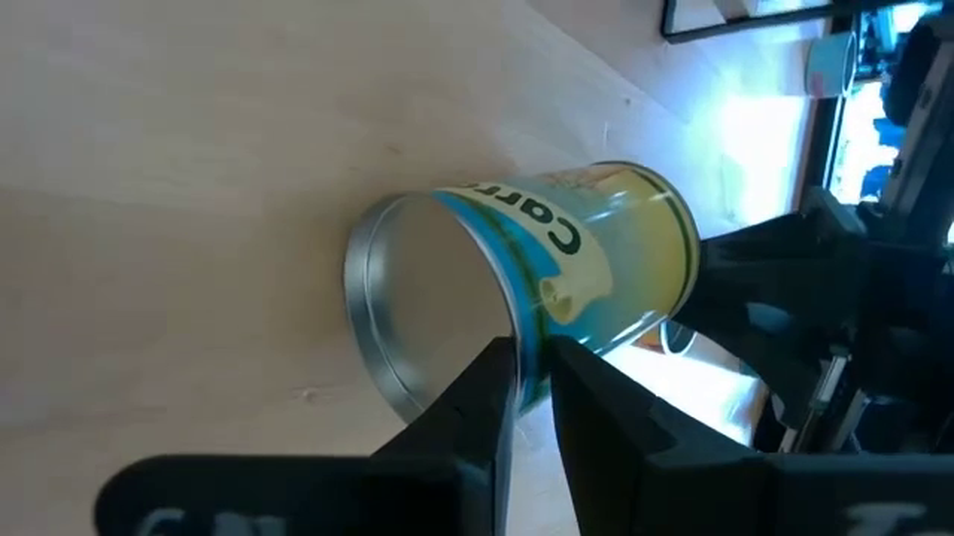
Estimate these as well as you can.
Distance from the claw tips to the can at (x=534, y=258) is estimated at 2.2 centimeters.
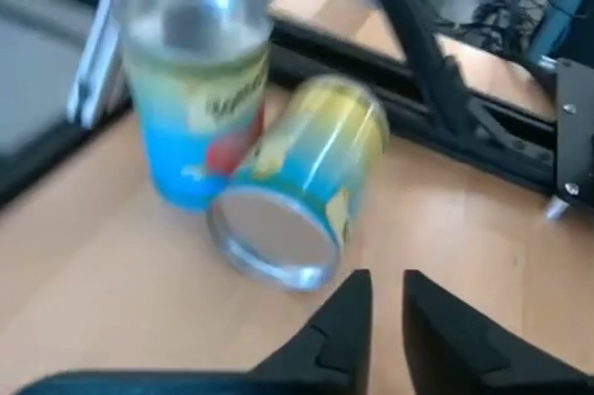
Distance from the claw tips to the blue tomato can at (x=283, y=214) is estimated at 8.0 centimeters.
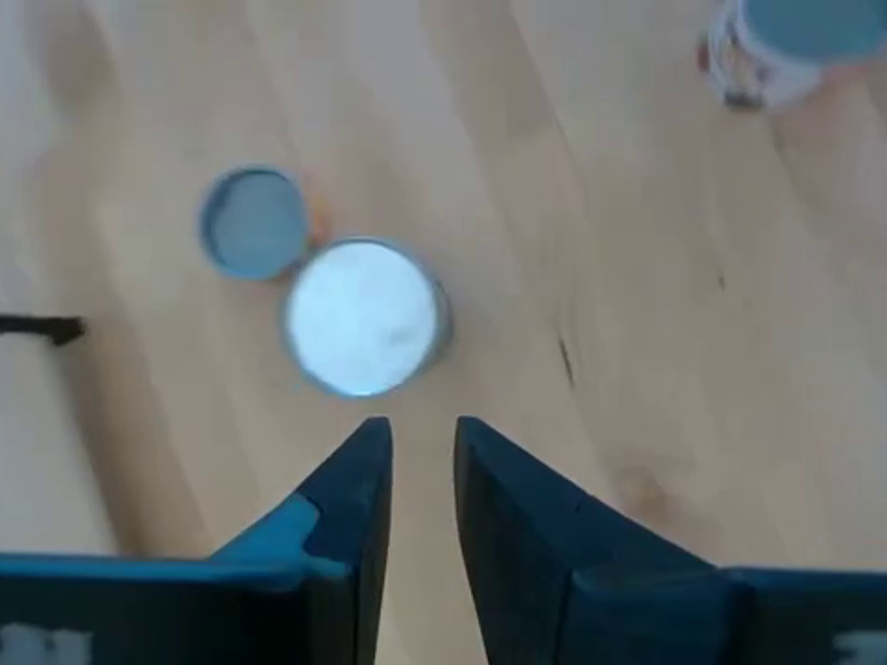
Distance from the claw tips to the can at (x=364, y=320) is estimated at 14.4 centimeters.
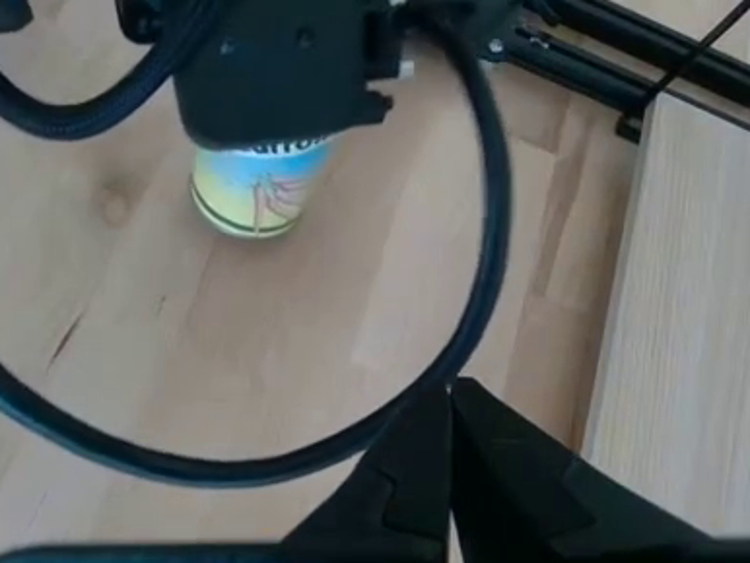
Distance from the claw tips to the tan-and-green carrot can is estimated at 23.1 centimeters.
